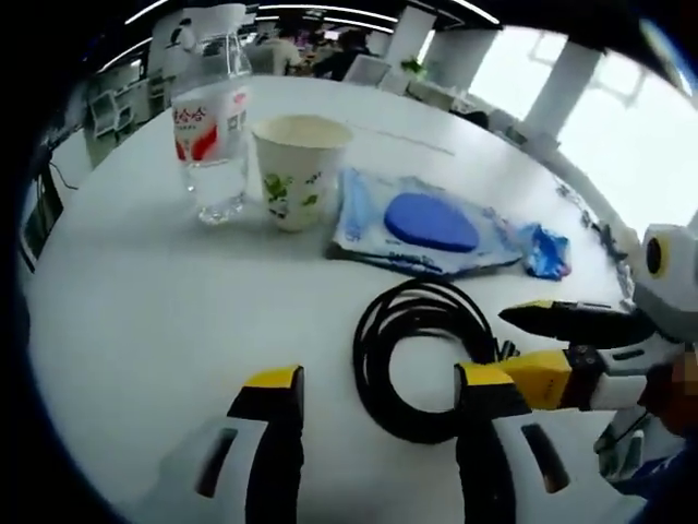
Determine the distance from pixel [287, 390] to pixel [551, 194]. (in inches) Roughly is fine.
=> 35 inches
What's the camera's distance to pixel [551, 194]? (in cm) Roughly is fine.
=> 60 centimeters
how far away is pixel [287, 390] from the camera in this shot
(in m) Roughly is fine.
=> 0.08 meters
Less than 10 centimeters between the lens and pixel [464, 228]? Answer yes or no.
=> no
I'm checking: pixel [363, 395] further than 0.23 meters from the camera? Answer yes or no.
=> no
